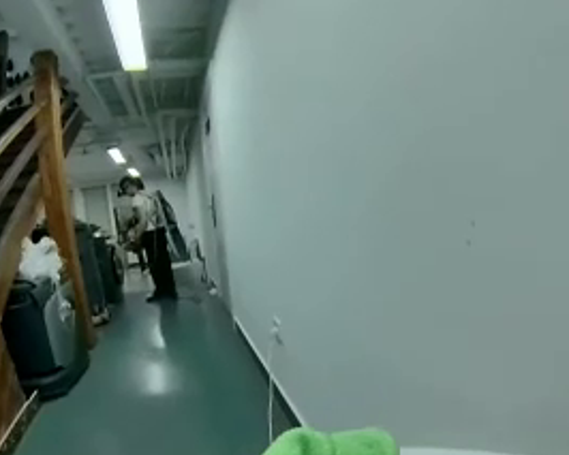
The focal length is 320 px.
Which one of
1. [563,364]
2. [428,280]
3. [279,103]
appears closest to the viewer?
[563,364]

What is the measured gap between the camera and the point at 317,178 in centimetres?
92.6

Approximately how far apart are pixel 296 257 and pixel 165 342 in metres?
1.74

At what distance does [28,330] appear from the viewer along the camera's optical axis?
54.93 inches

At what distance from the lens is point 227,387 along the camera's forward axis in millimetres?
1626

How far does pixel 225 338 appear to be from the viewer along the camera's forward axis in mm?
2388

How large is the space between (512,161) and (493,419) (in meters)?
0.35

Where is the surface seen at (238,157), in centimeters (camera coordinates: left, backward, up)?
(26.5, -193.0, 42.0)

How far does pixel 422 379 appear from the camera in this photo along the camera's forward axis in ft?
1.68

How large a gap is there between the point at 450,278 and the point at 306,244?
0.60 meters

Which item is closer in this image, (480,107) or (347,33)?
(480,107)

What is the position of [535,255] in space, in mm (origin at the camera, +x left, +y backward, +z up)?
(-298, -333, -16)

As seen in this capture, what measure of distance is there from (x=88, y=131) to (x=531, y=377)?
15.201 ft

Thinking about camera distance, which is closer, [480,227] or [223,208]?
[480,227]

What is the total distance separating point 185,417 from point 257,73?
1.64 metres

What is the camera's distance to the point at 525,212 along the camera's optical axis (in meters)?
0.35

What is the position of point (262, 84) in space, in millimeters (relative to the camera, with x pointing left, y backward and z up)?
(89, -1371, 607)

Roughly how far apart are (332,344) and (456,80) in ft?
2.33

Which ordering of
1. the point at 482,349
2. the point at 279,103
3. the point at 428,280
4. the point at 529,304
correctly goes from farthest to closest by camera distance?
the point at 279,103 → the point at 428,280 → the point at 482,349 → the point at 529,304

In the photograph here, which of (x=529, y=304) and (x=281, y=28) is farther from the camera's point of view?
(x=281, y=28)

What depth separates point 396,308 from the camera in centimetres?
59.9

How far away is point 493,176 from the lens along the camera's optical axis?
0.40m

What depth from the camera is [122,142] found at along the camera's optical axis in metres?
3.90
